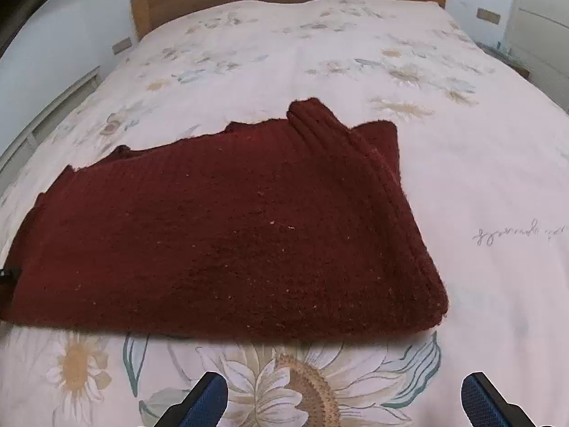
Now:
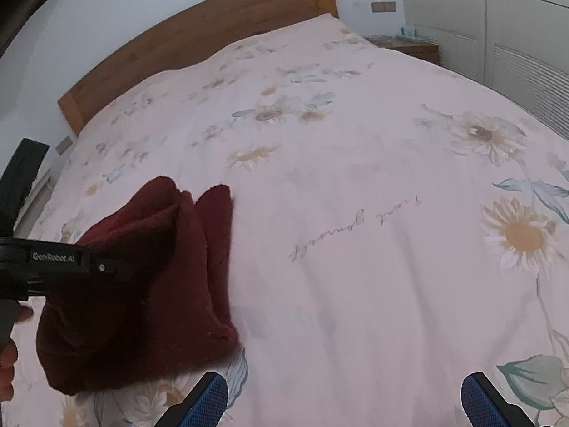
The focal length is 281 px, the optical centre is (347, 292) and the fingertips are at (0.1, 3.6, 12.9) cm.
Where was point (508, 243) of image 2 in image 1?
out of view
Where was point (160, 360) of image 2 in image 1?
[305, 319]
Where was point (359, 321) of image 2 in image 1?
[544, 330]
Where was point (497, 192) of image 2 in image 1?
out of view
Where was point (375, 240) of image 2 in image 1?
[548, 255]
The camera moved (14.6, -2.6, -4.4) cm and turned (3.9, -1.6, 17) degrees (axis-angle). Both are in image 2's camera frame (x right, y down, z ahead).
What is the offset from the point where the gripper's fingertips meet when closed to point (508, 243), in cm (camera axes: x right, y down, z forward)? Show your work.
Match in image 1: out of view, so can't triangulate
Estimated depth ≈ 22.7 cm
Right of the camera ≈ 14.9 cm
Down from the camera ≈ -4.6 cm
Offset = (right, down, depth) - fingertips = (14.9, -4.6, 22.7) - (0.1, 3.6, 12.9) = (14.8, -8.2, 9.8) cm
If I closed now, would that point be between the fingertips? no
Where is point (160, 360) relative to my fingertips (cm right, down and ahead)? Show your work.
Match in image 1: (305, 319)
Lens distortion: too large to triangulate
Estimated depth ≈ 20.5 cm
Right of the camera ≈ -16.7 cm
Down from the camera ≈ 6.0 cm
Offset = (right, down, depth) - fingertips = (-16.7, 6.0, 20.5) - (0.1, 3.6, 12.9) = (-16.8, 2.4, 7.6) cm
If I closed now, would that point be between the fingertips? no
